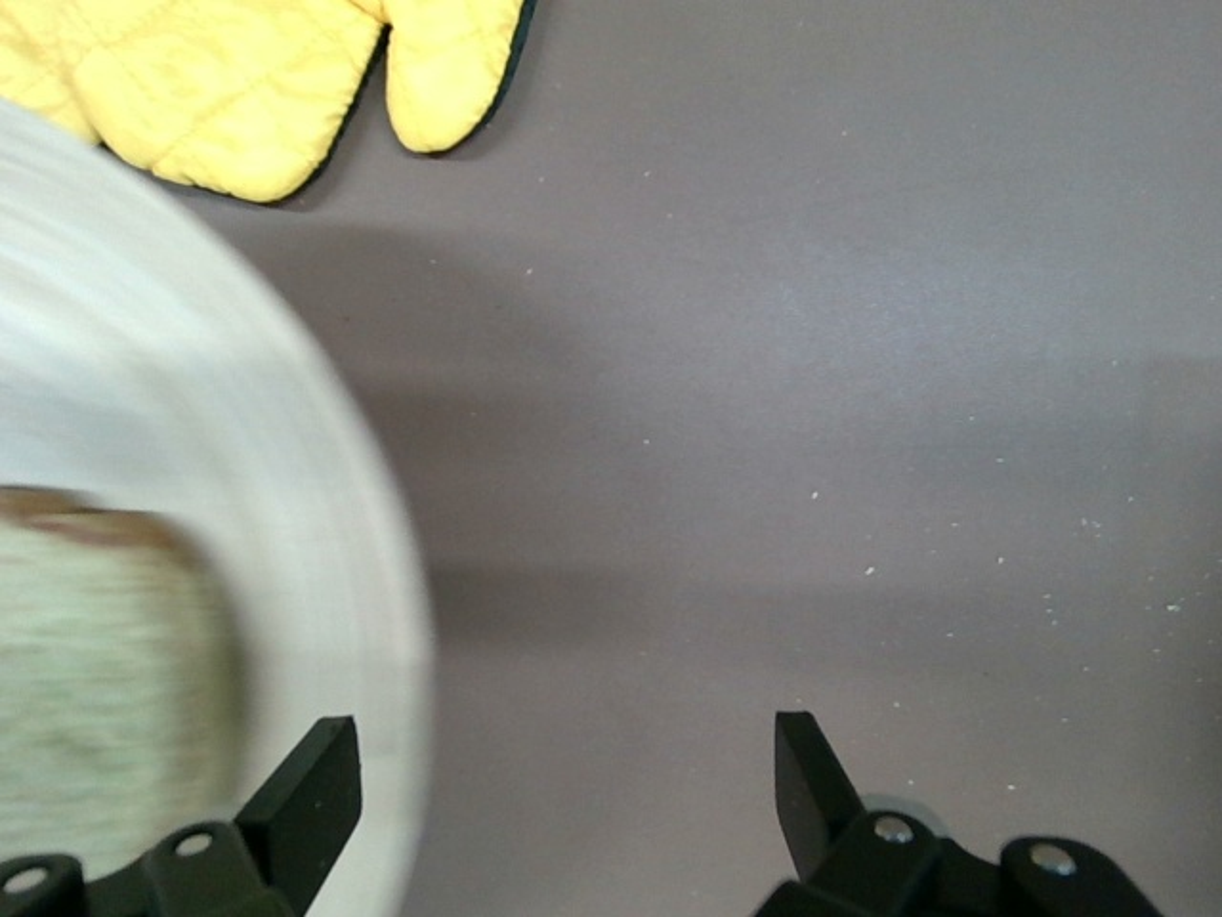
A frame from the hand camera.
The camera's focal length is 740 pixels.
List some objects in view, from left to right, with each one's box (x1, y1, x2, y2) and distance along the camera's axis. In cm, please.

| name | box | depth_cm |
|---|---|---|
| yellow oven mitt | [0, 0, 535, 203] | 26.8 |
| bread slice | [0, 487, 242, 875] | 21.1 |

